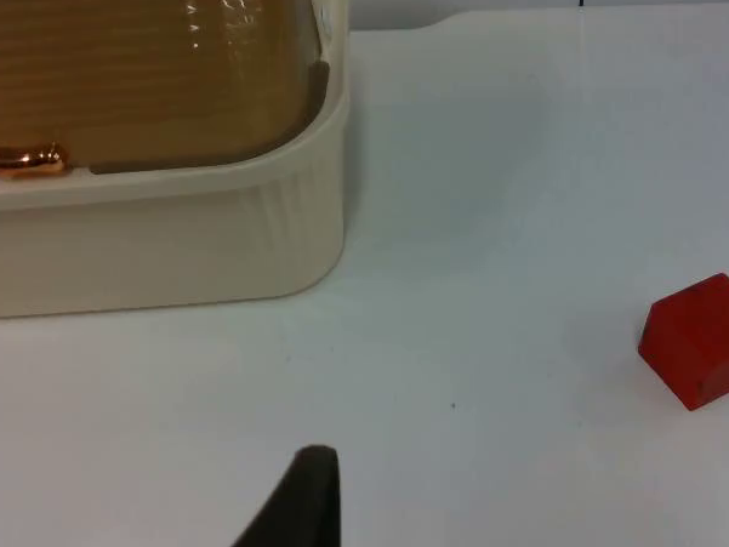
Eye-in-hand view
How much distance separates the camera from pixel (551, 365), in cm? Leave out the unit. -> 44.8
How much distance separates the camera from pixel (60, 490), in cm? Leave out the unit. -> 42.5
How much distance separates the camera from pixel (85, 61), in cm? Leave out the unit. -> 38.6
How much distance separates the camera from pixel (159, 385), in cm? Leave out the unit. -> 46.8
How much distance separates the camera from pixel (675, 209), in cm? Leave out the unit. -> 52.7
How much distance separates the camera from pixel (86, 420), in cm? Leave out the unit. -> 45.6
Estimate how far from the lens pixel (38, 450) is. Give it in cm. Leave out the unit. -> 44.4
